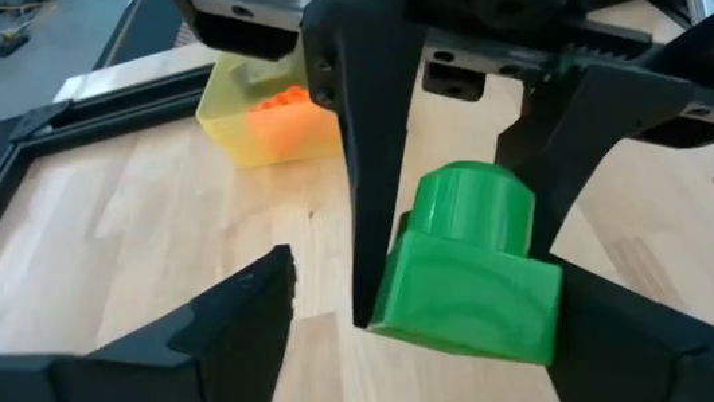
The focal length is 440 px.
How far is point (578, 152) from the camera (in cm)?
11.3
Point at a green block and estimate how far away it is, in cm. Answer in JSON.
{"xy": [468, 296], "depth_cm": 8.4}
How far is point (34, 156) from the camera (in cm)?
50.5
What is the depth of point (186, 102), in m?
0.488
